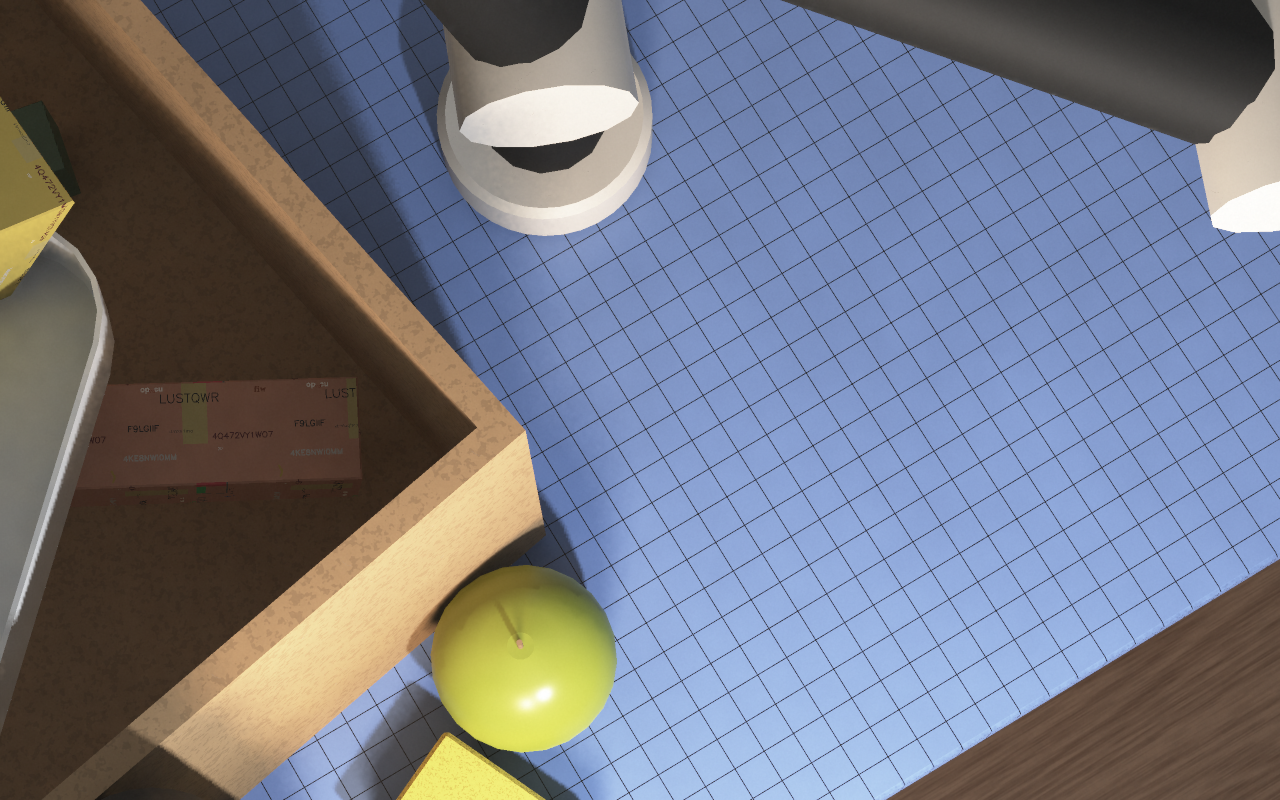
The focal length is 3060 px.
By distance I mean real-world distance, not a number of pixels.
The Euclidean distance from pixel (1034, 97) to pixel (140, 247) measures 0.42 meters.
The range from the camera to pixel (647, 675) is 1.35 meters.
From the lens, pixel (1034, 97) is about 1.41 meters away.
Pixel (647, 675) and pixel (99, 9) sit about 0.38 meters from each other.
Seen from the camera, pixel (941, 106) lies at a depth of 1.41 meters.
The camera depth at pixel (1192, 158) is 1.41 meters.
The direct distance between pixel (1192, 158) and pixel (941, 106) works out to 0.12 meters.
